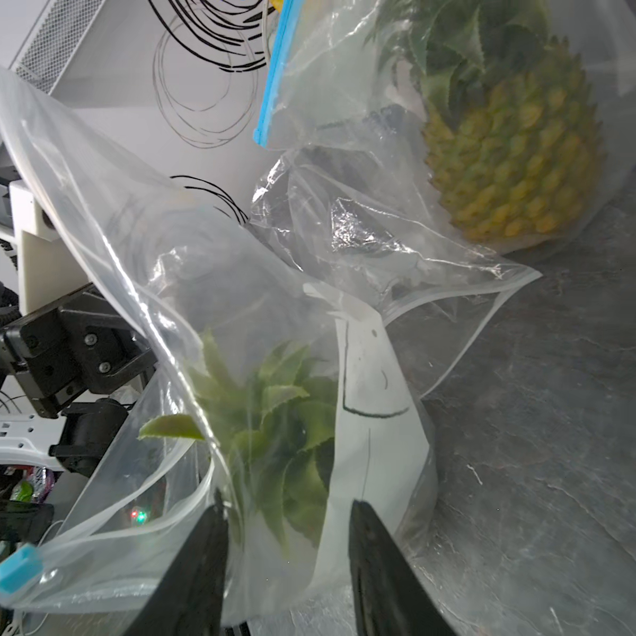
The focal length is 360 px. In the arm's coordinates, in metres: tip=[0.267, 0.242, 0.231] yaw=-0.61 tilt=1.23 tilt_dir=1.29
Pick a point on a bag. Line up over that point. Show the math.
Bag: pixel (536, 87)
Spot straight below the gripper: (518, 567)
Gap right in the picture ≈ 0.117 m
Gap up in the picture ≈ 0.211 m
Picture right, in the arm's axes = (cos(yaw), sin(yaw)) = (cos(-0.61), sin(-0.61)) = (0.820, -0.573)
Picture up, in the arm's axes = (-sin(yaw), cos(yaw)) = (0.573, 0.820)
Move = gap right × picture right + gap up × picture up = 0.117 × (0.820, -0.573) + 0.211 × (0.573, 0.820) = (0.217, 0.106) m
New position = tip + move = (0.267, 0.242) + (0.217, 0.106) = (0.484, 0.348) m
Distance to move = √(0.217² + 0.106²) = 0.242 m
Already lined up (within 0.02 m)? 0.242 ≥ 0.02, so no
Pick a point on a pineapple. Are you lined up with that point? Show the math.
Pineapple: pixel (511, 133)
Spot straight below the gripper: (518, 567)
Gap right in the picture ≈ 0.098 m
Gap up in the picture ≈ 0.206 m
Picture right, in the arm's axes = (cos(yaw), sin(yaw)) = (cos(-0.61), sin(-0.61)) = (0.820, -0.573)
Picture up, in the arm's axes = (-sin(yaw), cos(yaw)) = (0.573, 0.820)
Move = gap right × picture right + gap up × picture up = 0.098 × (0.820, -0.573) + 0.206 × (0.573, 0.820) = (0.198, 0.113) m
New position = tip + move = (0.267, 0.242) + (0.198, 0.113) = (0.465, 0.355) m
Distance to move = √(0.198² + 0.113²) = 0.228 m
Lined up (within 0.02 m)? 0.228 ≥ 0.02, so no
